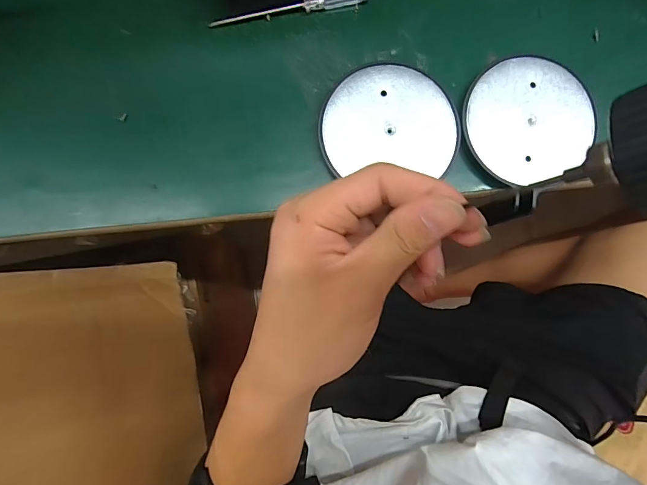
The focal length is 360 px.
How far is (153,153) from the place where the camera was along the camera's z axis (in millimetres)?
261

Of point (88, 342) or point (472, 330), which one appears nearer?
point (88, 342)

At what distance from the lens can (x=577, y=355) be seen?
0.420m

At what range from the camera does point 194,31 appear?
0.864 feet

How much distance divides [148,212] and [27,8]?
16.8cm

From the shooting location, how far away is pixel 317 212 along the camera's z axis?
0.504 feet

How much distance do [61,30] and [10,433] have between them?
0.869 ft

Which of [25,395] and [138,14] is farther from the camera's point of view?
[138,14]

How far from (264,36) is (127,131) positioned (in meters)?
0.118

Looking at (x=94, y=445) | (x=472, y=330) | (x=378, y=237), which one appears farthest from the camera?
(x=472, y=330)

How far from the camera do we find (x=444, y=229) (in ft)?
0.460

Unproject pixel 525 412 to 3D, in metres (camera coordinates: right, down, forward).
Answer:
(0.214, 0.180, 0.372)

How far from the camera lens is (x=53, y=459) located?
0.795 feet

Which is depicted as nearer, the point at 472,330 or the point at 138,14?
the point at 138,14

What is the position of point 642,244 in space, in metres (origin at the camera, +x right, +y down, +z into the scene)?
(0.412, 0.002, 0.439)

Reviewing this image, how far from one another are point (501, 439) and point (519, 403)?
10.8cm

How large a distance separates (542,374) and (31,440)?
469mm

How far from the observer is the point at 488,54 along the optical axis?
10.28 inches

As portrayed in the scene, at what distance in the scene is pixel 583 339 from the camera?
0.425 metres

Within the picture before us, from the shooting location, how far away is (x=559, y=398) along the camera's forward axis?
0.394 meters

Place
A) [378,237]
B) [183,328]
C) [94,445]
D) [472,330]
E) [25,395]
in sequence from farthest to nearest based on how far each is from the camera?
[472,330] > [183,328] > [94,445] > [25,395] > [378,237]

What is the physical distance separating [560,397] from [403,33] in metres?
0.415

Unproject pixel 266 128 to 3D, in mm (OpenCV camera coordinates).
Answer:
(-41, -83, 265)
